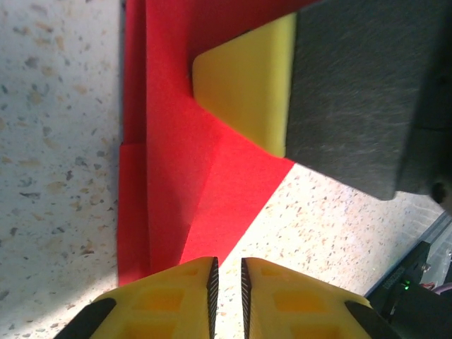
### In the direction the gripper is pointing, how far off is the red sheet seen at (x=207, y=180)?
3.0 cm

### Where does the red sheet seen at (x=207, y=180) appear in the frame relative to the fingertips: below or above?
above

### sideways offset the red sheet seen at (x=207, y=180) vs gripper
0.9 cm left

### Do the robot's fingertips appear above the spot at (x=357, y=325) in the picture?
yes

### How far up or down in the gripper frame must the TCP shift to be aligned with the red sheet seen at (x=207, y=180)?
1.8 cm up

